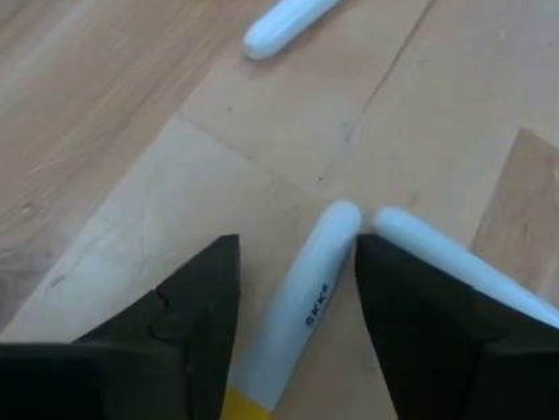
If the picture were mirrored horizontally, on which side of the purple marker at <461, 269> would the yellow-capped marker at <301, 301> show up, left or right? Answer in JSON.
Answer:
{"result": "right"}
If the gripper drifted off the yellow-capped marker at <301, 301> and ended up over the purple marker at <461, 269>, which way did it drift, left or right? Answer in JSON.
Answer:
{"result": "right"}
